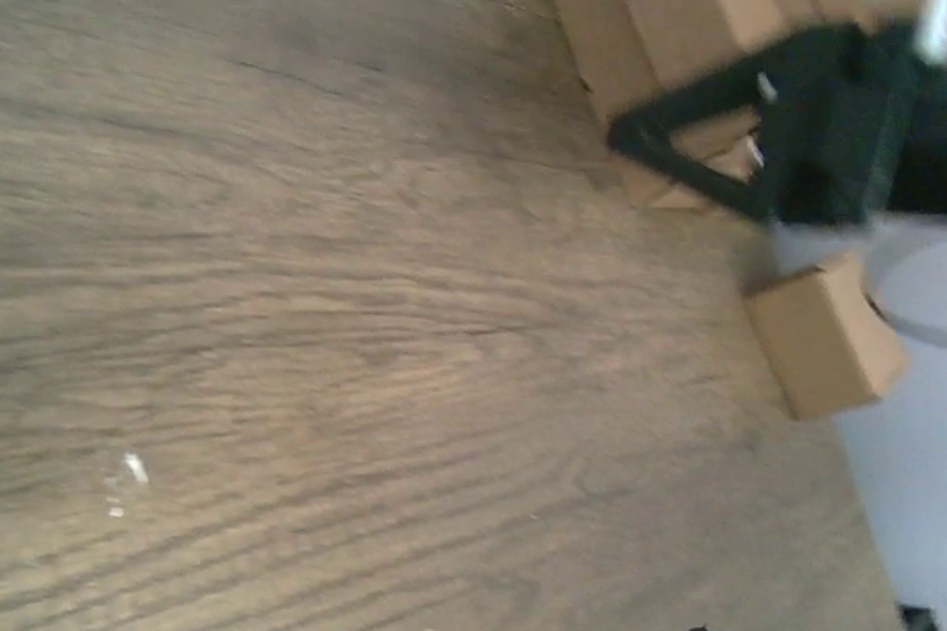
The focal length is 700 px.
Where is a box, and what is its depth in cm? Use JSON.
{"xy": [837, 360], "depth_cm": 53.9}
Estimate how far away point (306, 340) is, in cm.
30.9
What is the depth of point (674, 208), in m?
0.538
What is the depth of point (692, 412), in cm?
48.3
